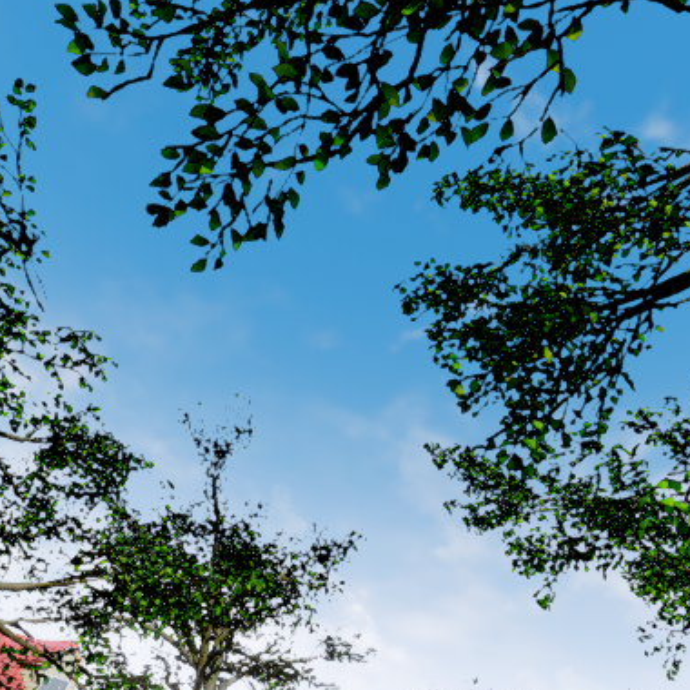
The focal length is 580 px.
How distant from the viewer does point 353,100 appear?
323cm

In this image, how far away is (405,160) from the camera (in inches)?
136

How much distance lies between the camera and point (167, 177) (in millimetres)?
3523

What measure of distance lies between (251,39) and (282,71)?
12.5 m

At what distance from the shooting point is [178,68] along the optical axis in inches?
582

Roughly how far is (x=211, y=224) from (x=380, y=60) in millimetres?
1301

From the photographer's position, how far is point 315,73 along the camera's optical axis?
11.2ft

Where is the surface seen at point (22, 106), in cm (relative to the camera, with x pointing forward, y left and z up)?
(605, 327, 236)

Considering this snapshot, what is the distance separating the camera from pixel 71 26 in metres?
3.18

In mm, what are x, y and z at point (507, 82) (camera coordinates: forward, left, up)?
(2996, -768, 1231)

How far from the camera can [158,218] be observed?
336cm

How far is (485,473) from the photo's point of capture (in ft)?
126

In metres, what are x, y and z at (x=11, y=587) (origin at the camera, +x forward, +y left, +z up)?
(7.53, 4.64, -3.38)

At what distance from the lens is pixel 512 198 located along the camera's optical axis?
56.6 feet
